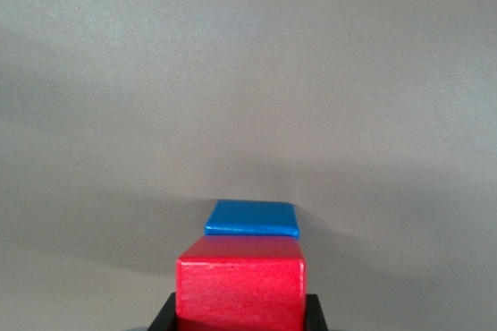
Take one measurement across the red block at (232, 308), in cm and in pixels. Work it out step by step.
Physical span ≈ 5.1 cm
Edge pixels: (176, 308), (304, 308)
Span in pixels = 304 − 176 = 128 px
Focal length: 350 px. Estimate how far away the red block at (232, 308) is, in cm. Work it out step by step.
Depth = focal length × physical span / span in pixels = 350 × 5.1 / 128 = 13.9 cm
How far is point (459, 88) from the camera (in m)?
0.210
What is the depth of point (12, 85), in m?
0.208
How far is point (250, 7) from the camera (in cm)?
20.0
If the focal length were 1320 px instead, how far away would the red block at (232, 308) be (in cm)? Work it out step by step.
Depth = focal length × physical span / span in pixels = 1320 × 5.1 / 128 = 52.6 cm
